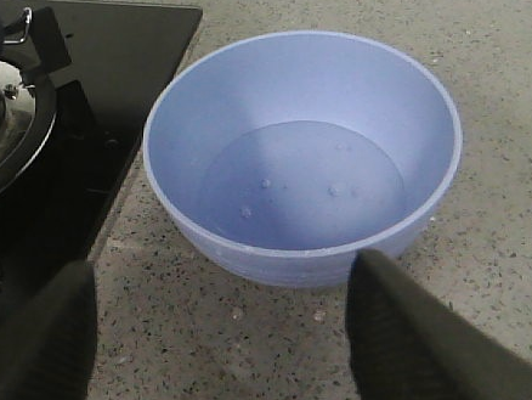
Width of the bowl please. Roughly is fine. 5 inches
